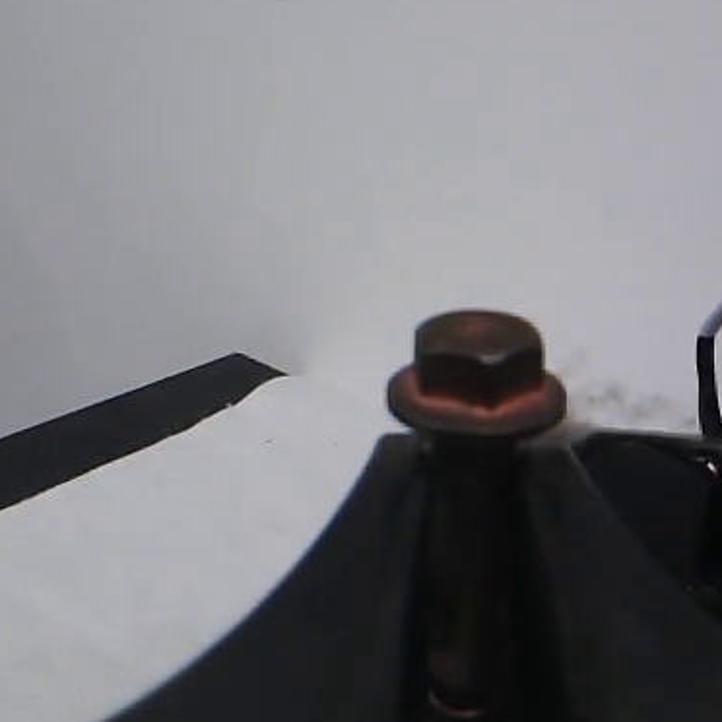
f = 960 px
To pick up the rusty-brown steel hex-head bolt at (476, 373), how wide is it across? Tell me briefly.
Looks like 0.019 m.
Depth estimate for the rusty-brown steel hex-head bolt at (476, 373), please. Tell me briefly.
The camera is 0.105 m from the rusty-brown steel hex-head bolt at (476, 373).
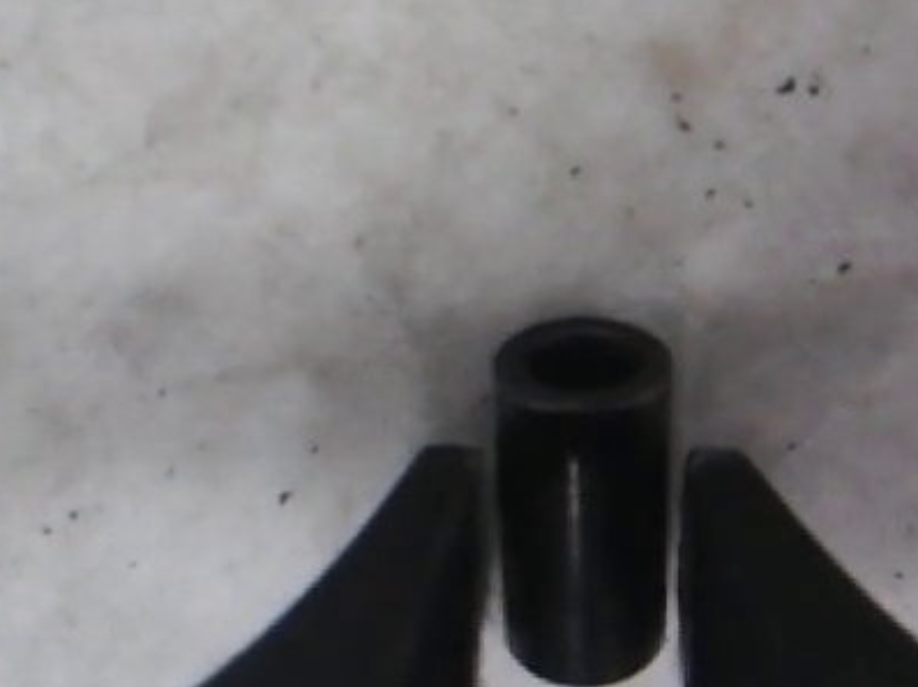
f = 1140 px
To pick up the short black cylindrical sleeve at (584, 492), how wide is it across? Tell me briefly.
Looks like 0.017 m.
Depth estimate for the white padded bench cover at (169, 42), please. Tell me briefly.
The camera is 0.105 m from the white padded bench cover at (169, 42).
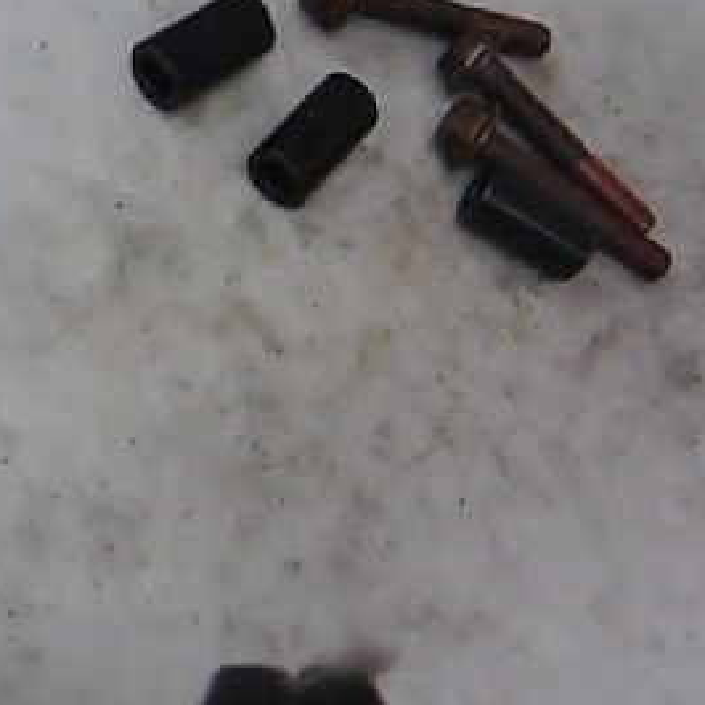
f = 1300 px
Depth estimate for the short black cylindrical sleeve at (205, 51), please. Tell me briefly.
The camera is 0.318 m from the short black cylindrical sleeve at (205, 51).
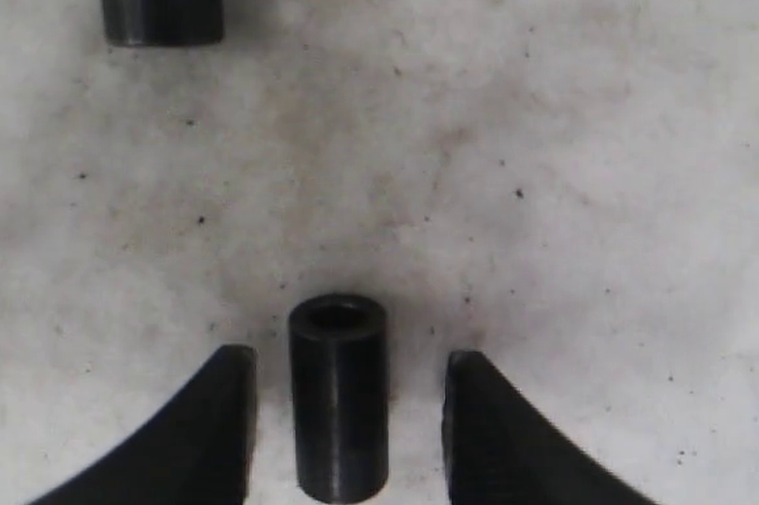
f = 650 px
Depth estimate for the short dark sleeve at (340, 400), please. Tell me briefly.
The camera is 0.112 m from the short dark sleeve at (340, 400).
